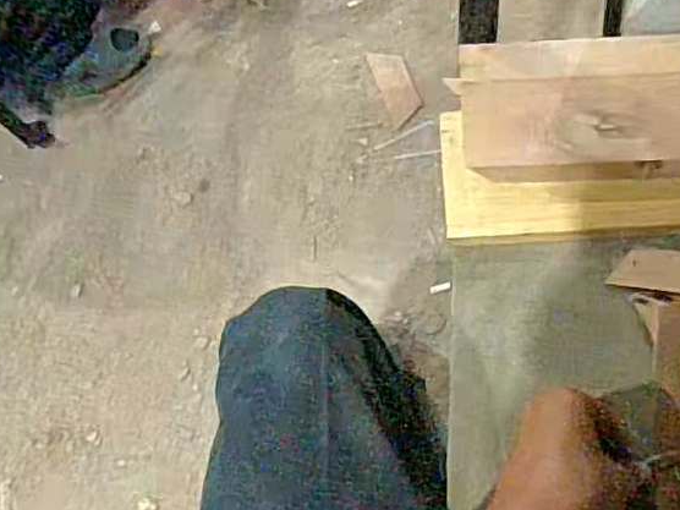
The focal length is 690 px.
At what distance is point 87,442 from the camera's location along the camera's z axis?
0.95 meters

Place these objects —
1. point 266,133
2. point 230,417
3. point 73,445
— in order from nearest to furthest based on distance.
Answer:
point 230,417
point 73,445
point 266,133

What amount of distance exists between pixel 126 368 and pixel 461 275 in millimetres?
615

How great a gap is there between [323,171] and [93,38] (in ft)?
1.43

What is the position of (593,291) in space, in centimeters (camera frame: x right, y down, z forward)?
(18.7, 2.7, 48.7)

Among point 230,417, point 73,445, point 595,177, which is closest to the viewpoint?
point 230,417

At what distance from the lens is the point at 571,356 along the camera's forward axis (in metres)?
0.48

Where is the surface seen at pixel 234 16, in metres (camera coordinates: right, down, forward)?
(-0.170, -0.397, 1.199)

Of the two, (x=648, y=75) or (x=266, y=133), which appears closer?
(x=648, y=75)

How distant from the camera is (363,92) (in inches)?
43.54

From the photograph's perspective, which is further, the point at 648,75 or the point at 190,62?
the point at 190,62

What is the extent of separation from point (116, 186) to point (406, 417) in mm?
792

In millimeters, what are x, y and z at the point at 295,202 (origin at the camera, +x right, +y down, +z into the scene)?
(-62, -76, 1039)

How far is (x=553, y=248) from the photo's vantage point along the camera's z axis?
0.50 metres

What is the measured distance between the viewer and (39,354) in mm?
997

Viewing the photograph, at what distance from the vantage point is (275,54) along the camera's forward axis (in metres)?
1.16

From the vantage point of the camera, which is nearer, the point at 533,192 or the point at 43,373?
the point at 533,192

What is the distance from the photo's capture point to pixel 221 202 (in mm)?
1059

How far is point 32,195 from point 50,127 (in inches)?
4.70

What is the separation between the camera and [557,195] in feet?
1.63

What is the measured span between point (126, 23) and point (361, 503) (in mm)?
1001

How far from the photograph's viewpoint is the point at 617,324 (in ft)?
1.56

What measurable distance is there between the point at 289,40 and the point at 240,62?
0.09 m
